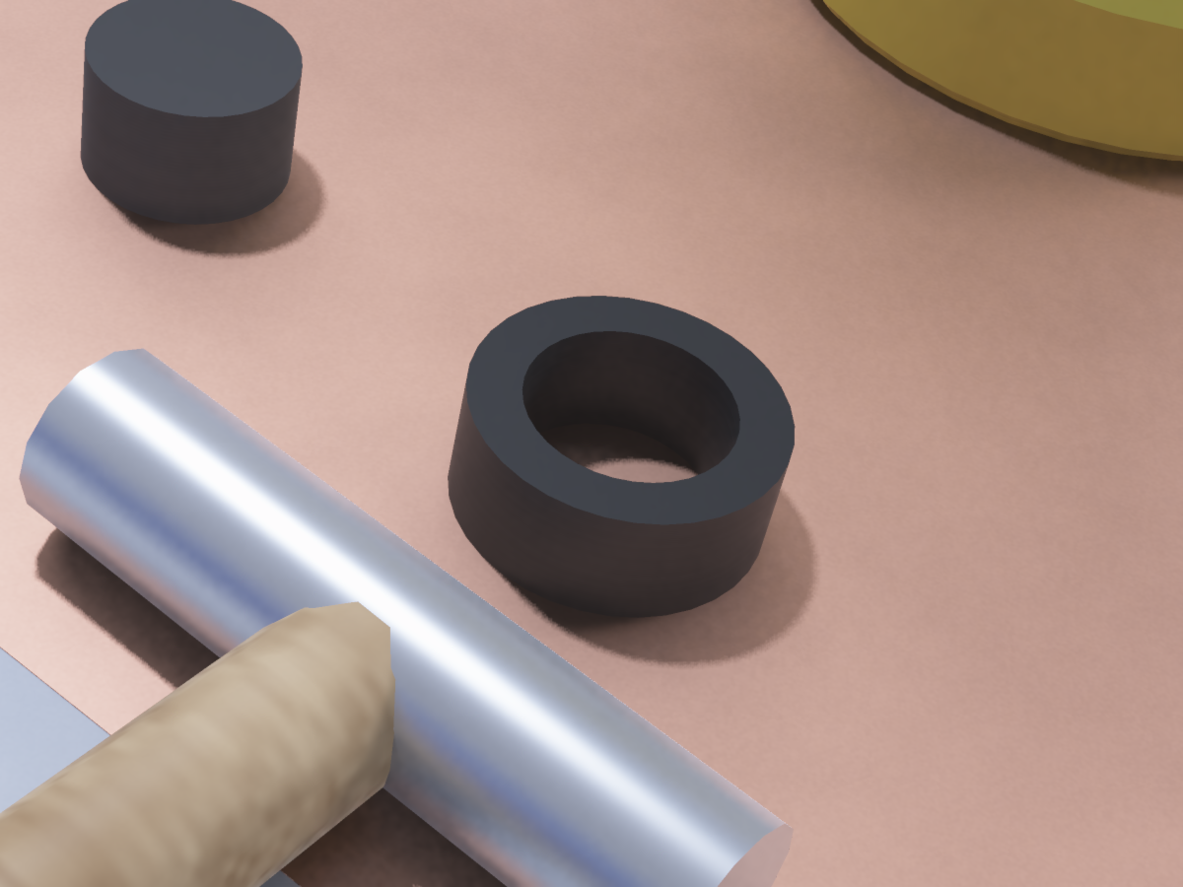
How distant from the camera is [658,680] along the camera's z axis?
0.322 metres

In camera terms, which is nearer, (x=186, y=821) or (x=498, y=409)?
(x=186, y=821)

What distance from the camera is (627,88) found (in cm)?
42.6

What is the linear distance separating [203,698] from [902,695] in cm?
10.5

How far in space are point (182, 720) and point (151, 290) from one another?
0.110 metres

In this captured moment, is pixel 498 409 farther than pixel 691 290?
No

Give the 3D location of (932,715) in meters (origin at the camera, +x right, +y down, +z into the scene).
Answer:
(0.048, 0.038, 0.326)

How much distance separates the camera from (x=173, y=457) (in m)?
0.300

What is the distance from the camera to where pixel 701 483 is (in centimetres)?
32.4

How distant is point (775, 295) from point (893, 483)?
0.150 ft

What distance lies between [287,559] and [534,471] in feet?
0.141

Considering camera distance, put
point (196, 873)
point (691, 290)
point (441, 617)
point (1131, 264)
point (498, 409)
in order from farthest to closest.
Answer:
point (1131, 264) → point (691, 290) → point (498, 409) → point (441, 617) → point (196, 873)

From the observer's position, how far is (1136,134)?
1.418 feet

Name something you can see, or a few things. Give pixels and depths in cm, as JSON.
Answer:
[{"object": "cylinder", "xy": [189, 108], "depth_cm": 36.2}]

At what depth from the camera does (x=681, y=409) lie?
35.1cm

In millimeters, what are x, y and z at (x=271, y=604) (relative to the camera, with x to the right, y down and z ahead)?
(-40, 20, 290)

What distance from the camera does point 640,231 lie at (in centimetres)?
39.6

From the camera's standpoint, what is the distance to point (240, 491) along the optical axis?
11.67 inches
